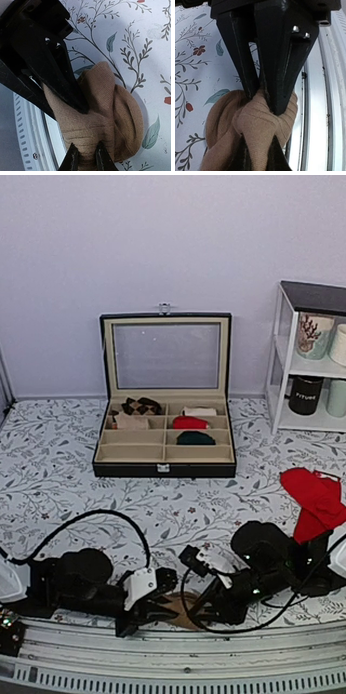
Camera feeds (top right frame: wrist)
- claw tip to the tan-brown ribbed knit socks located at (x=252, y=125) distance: 0.9 inches
